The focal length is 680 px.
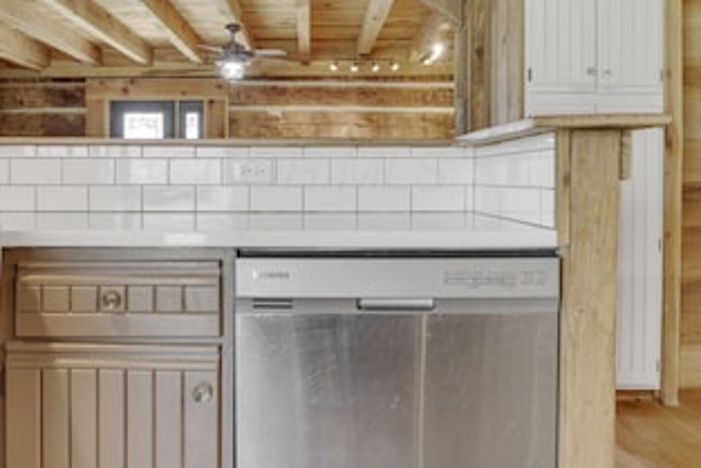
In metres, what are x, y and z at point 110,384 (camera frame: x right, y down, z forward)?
(-0.49, 0.30, 1.38)

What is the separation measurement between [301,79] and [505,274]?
555 cm

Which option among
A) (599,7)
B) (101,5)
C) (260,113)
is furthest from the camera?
(260,113)

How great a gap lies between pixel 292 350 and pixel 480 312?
0.38 m

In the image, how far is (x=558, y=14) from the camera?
222cm

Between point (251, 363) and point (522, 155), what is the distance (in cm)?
80

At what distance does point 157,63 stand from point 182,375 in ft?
19.0

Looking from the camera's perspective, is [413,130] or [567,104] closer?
[567,104]

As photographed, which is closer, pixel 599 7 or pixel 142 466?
pixel 142 466

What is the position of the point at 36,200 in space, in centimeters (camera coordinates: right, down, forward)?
(-95, -10, 200)

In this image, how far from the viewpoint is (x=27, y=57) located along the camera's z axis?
5.75 meters

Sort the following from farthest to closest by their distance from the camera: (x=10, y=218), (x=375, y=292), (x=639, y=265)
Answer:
(x=639, y=265)
(x=10, y=218)
(x=375, y=292)

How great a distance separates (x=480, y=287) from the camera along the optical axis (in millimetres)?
1383

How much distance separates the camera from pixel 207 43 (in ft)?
20.6

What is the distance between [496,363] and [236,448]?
550 mm

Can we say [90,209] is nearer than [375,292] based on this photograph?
No

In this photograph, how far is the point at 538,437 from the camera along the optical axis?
1.43 m

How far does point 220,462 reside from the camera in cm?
142

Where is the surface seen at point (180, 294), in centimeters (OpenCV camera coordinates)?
(-35, 12, 138)

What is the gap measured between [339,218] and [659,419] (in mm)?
1673

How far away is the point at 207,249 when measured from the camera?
4.50 ft

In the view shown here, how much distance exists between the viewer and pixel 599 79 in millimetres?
2283

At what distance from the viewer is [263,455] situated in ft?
4.64
